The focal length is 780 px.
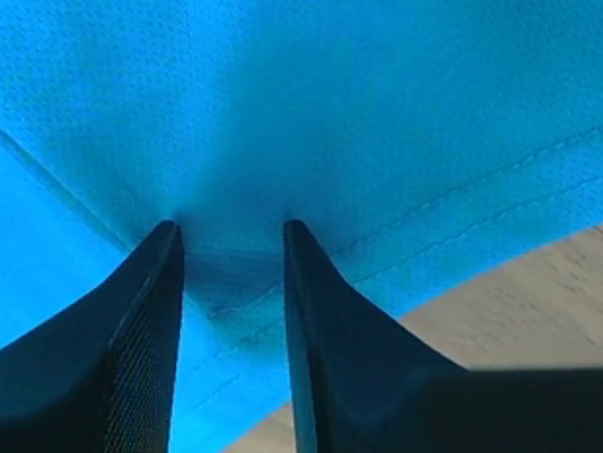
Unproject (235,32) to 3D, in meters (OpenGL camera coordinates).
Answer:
(-0.011, 0.033, -0.128)

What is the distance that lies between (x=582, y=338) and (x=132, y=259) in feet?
0.332

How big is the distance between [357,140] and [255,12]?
1.23 inches

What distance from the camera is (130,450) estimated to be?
0.094 metres

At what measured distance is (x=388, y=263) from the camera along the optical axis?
0.523ft

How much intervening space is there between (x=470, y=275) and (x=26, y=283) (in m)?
0.093

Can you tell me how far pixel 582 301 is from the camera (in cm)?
16.6

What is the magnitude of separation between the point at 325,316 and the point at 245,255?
0.205ft

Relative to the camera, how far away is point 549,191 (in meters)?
0.148

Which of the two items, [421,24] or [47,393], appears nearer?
[47,393]

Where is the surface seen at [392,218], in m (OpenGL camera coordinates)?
(0.018, 0.002, -0.153)

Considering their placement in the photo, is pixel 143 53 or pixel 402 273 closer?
pixel 143 53

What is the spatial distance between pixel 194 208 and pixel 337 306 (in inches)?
2.29

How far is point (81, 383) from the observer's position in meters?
0.075

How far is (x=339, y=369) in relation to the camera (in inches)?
3.19

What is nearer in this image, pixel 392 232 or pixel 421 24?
pixel 421 24

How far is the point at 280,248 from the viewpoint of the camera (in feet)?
0.518

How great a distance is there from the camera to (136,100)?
5.42 inches

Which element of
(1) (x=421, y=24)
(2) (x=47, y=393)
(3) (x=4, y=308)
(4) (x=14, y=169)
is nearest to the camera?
(2) (x=47, y=393)

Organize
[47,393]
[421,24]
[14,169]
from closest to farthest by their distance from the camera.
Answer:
[47,393] < [421,24] < [14,169]

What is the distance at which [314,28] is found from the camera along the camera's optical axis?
127mm

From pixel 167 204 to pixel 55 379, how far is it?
0.077 meters

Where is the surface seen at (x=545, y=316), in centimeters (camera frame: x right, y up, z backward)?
(5.1, -1.9, -16.9)
